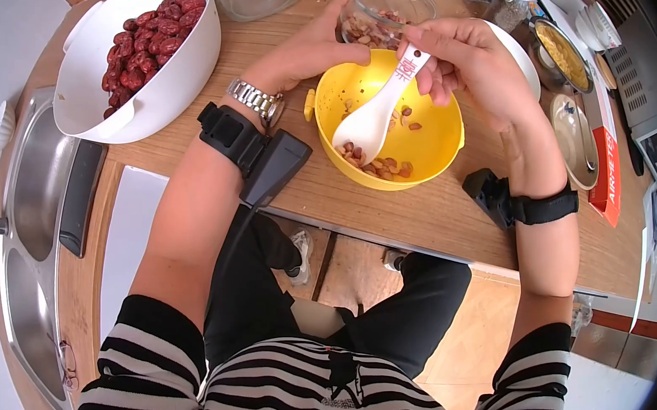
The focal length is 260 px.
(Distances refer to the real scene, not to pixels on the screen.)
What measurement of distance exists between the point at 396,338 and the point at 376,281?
55.8 centimetres

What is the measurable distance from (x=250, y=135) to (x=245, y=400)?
8.67 inches

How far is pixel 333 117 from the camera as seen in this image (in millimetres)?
247

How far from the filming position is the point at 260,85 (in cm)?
19.0

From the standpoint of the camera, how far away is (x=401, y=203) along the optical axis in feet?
0.805

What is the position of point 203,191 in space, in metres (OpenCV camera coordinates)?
(-0.099, -0.011, 0.191)

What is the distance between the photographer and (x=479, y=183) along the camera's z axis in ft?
0.694

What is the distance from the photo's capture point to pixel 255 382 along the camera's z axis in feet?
0.577

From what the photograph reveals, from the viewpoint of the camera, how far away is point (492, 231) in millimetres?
244

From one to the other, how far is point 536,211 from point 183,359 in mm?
295

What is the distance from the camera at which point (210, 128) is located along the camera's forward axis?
0.609ft

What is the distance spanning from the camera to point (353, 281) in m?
0.973

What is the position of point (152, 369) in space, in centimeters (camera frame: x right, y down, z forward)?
(-11.0, 10.8, 11.2)

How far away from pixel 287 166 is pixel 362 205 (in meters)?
0.082

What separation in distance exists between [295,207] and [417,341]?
38.3 centimetres

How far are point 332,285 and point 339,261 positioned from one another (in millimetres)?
103

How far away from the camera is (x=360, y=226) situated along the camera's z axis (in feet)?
0.797

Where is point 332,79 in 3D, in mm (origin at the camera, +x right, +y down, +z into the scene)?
(6, -118, 224)
